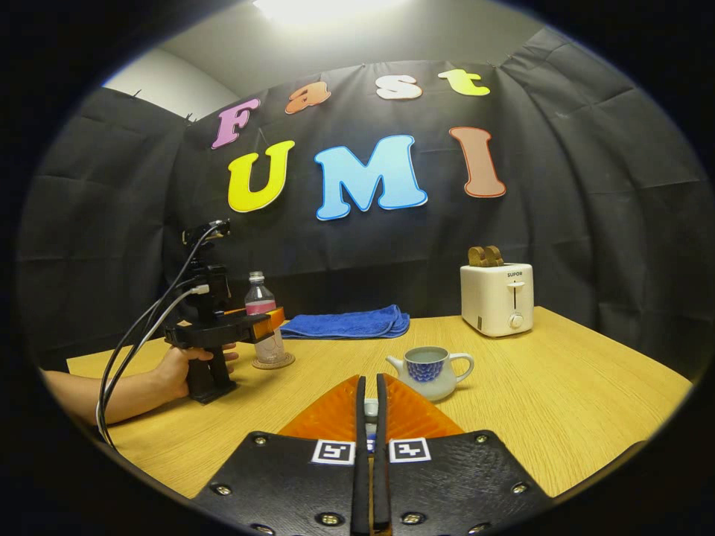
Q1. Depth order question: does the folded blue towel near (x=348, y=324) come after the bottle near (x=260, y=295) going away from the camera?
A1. yes

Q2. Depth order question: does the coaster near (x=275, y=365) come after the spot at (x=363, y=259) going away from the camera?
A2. no

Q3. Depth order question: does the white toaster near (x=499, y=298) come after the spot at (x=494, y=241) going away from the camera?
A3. no

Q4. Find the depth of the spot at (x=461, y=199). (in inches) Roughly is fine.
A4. 26 in

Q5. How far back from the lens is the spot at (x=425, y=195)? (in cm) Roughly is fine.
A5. 68 cm

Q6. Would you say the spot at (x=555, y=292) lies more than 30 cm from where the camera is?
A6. yes

